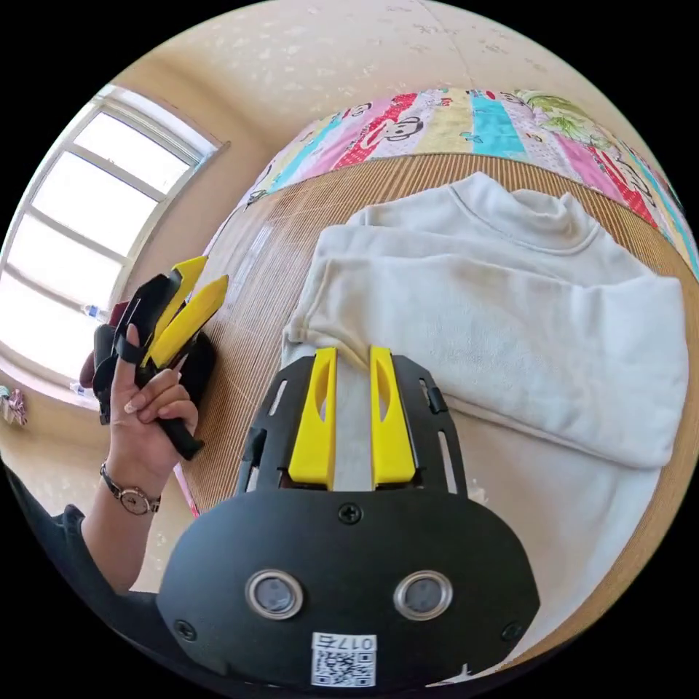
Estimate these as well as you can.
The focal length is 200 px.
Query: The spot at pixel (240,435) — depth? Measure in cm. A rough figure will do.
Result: 25 centimeters
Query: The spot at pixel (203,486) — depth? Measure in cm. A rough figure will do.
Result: 27 centimeters
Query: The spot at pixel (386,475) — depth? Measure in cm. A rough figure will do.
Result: 6 centimeters
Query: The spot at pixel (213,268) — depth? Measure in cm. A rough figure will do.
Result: 53 centimeters
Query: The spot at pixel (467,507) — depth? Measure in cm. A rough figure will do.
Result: 4 centimeters
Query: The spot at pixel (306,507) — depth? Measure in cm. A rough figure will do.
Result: 5 centimeters
